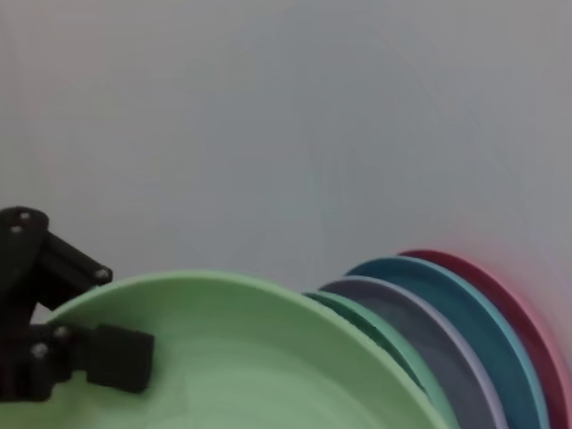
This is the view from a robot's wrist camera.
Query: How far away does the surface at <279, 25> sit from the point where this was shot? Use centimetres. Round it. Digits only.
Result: 55
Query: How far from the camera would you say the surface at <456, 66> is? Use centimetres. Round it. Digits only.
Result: 46
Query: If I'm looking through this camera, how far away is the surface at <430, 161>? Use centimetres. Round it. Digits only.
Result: 49
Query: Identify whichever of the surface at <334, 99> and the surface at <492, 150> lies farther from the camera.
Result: surface at <334, 99>
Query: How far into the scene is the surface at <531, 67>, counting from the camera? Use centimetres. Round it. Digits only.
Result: 43
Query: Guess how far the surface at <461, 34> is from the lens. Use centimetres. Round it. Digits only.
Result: 46
